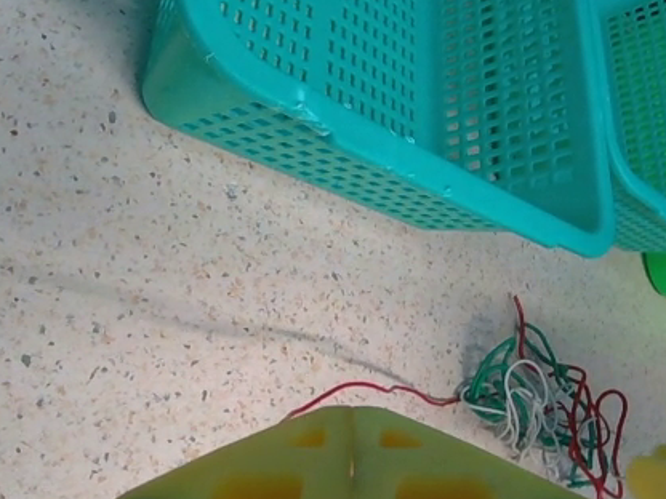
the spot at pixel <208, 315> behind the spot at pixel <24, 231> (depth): 4.4 centimeters
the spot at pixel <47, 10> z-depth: 25.5 centimeters
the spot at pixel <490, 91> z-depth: 38.9 centimeters
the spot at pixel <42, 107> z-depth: 24.6 centimeters
